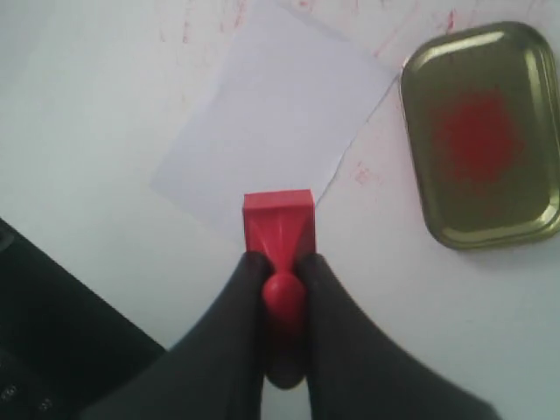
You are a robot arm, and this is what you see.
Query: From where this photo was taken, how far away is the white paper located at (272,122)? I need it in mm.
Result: 287 mm
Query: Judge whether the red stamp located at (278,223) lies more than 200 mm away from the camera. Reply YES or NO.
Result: NO
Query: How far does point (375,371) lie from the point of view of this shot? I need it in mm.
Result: 66 mm
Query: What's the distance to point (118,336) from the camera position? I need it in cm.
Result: 32.6 cm
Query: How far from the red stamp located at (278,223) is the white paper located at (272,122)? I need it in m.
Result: 0.181 m
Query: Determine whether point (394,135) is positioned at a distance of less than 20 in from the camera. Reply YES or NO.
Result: YES
